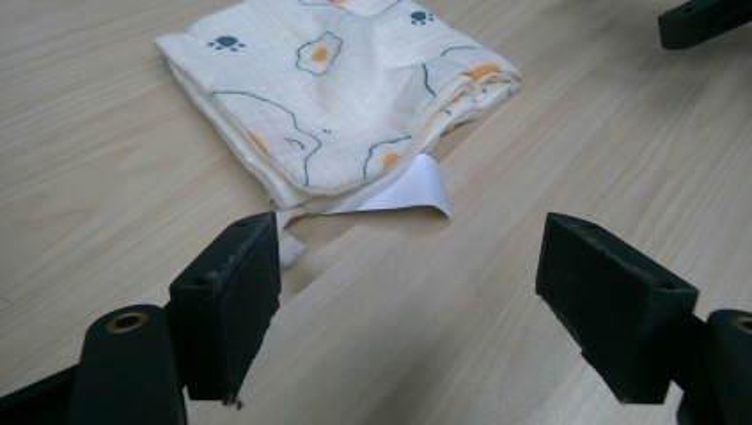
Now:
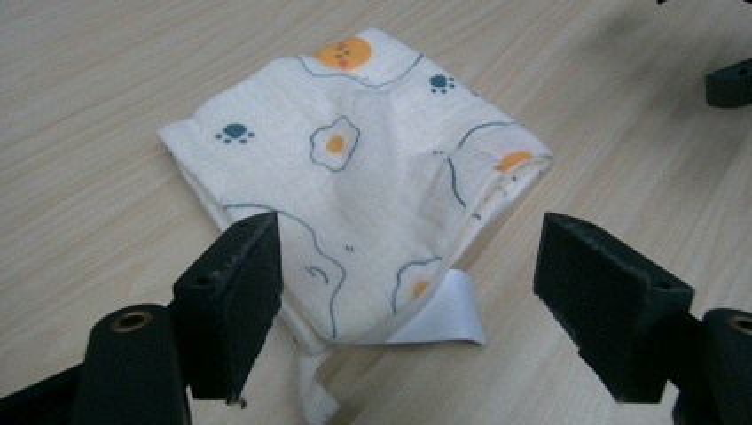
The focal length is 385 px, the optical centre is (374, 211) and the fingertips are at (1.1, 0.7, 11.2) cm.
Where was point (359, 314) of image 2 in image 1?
[331, 171]
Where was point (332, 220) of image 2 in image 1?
[312, 110]
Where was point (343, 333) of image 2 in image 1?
[315, 183]
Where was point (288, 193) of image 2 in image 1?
[272, 88]
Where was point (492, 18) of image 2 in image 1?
out of view
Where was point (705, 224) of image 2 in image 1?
[659, 140]
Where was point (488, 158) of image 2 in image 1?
[459, 65]
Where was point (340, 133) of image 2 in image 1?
[325, 46]
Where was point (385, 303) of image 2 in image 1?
[357, 168]
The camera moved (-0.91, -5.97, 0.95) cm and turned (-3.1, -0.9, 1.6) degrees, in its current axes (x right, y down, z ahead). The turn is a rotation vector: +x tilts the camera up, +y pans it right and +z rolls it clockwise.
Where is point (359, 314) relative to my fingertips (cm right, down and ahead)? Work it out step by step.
In image 1: (331, 171)
Lens distortion: small
With the camera's turn undone = (331, 171) rotated by (3.1, 0.9, -1.6) degrees = (335, 151)
Disparity in y = 151 - 314 = -163 px
Pixels from centre = 151 - 211 = -60 px
Depth = (focal length · move down - pixels from centre · move ahead) / disparity = (385 · (-5.97) - (-60) · 0.95) / (-163) = (-2298.45 - (-57)) / (-163) = -2241.45 / (-163) = 13.8 cm
Right of the camera = (x - centre x) · depth / focal length = (359 - 374) · 13.8 / 385 = -0.5 cm
Down from the camera = (y - centre y) · depth / focal length = (314 - 211) · 13.8 / 385 = 3.7 cm
Offset = (right, down, depth) - fingertips = (-0.5, 3.7, 13.8) - (1.1, 0.7, 11.2) = (-1.6, 3.0, 2.6) cm
Between the fingers? no
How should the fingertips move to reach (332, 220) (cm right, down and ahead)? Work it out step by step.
In image 1: (312, 110)
Lens distortion: small
With the camera's turn undone = (312, 110) rotated by (3.1, 0.9, -1.6) degrees = (314, 89)
Disparity in y = 89 - 220 = -131 px
Pixels from centre = 89 - 211 = -122 px
Depth = (focal length · move down - pixels from centre · move ahead) / disparity = (385 · (-5.97) - (-122) · 0.95) / (-131) = (-2298.45 - (-115.9)) / (-131) = -2182.55 / (-131) = 16.7 cm
Right of the camera = (x - centre x) · depth / focal length = (332 - 374) · 16.7 / 385 = -1.8 cm
Down from the camera = (y - centre y) · depth / focal length = (220 - 211) · 16.7 / 385 = 0.4 cm
Offset = (right, down, depth) - fingertips = (-1.8, 0.4, 16.7) - (1.1, 0.7, 11.2) = (-2.9, -0.3, 5.5) cm
Between the fingers? no
